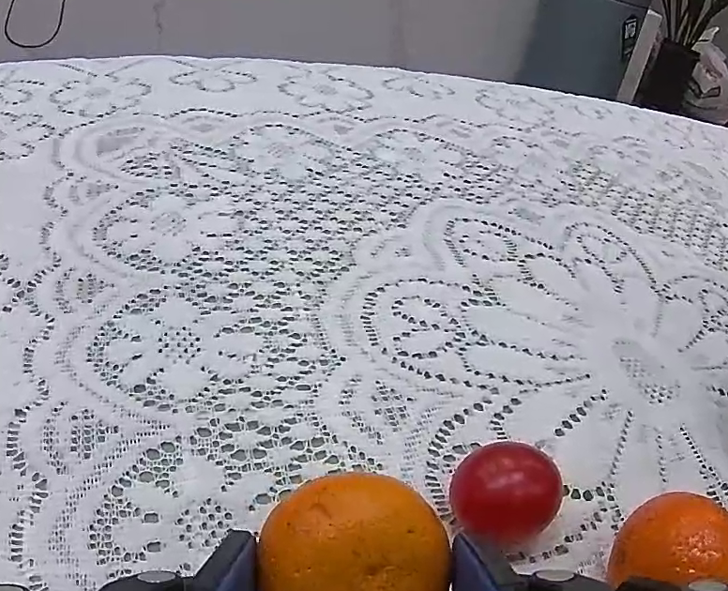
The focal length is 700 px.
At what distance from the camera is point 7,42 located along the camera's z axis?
4.602ft

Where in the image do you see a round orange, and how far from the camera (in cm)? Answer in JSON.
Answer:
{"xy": [355, 569], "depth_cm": 13.1}

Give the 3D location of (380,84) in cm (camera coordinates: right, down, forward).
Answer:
(1.1, -14.5, 46.5)

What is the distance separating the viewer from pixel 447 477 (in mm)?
210

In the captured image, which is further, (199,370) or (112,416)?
(199,370)

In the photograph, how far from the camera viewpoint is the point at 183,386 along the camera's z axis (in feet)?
0.717

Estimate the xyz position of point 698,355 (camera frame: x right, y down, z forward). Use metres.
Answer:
(0.149, 0.023, 0.287)

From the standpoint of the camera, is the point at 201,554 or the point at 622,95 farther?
the point at 622,95

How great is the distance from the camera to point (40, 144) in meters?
0.331

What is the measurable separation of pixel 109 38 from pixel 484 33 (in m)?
0.925

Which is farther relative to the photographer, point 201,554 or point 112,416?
point 112,416

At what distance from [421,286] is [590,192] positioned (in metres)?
0.166

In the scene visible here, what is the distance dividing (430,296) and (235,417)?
0.104m

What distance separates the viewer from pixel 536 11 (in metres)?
1.694

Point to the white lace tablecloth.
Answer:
[78,319]

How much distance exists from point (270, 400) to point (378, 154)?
0.195 m

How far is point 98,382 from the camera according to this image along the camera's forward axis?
213 mm

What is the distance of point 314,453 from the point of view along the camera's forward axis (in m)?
0.208

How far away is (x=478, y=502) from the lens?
18.2 cm
